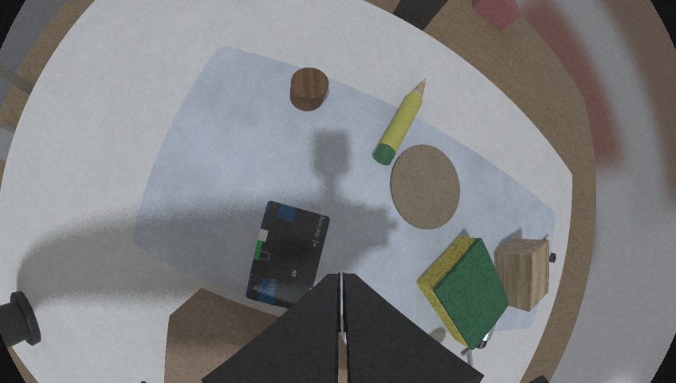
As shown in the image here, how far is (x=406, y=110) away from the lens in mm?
201

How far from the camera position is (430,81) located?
0.237 m

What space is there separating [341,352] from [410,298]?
0.300 feet

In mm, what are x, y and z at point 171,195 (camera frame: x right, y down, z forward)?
(-144, 4, 161)

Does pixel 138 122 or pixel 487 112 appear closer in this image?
pixel 138 122

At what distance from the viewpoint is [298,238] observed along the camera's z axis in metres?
0.182

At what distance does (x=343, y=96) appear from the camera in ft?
0.677

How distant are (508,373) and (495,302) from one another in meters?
0.250

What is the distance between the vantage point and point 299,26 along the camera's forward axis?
20.7 centimetres

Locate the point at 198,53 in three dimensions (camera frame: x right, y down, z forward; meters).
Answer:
(-0.147, -0.146, 0.178)

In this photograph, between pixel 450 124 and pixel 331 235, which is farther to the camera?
pixel 450 124

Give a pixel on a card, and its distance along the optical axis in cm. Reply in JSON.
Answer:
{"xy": [286, 254], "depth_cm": 17.9}

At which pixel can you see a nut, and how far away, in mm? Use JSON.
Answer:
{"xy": [552, 258], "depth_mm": 262}

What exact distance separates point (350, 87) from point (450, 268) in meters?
0.198

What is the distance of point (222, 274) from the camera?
0.540ft

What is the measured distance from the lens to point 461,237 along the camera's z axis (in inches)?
8.40

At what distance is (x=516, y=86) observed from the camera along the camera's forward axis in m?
1.672

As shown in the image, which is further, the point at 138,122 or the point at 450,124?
the point at 450,124

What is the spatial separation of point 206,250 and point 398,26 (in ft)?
1.099

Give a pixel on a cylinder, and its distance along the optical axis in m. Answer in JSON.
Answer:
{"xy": [308, 88], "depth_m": 0.173}

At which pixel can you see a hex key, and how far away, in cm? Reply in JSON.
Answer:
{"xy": [469, 355], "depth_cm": 20.7}

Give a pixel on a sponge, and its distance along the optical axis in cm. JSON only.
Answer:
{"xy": [465, 290], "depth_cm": 17.7}

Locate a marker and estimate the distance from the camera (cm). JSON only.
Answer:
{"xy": [399, 126], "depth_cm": 19.7}
